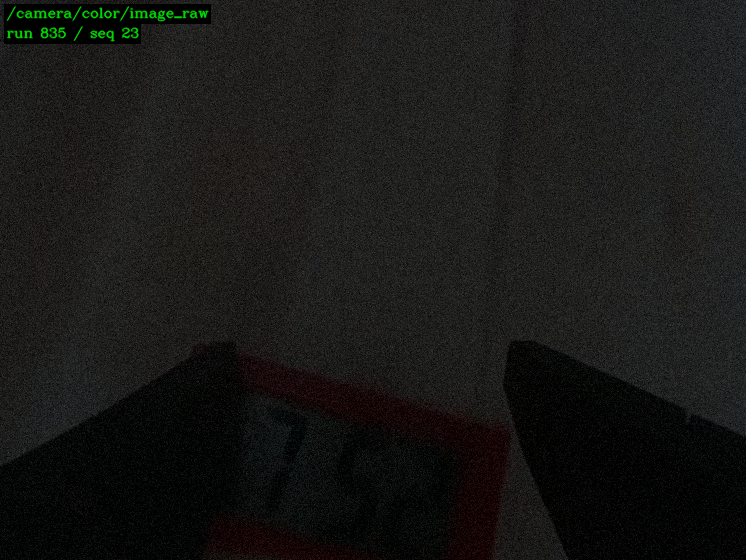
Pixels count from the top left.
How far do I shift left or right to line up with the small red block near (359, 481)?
0.004 m left.
